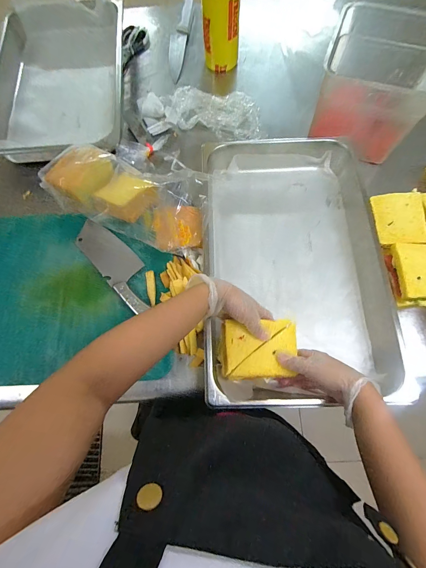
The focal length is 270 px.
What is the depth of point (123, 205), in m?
0.49
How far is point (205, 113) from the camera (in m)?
0.64
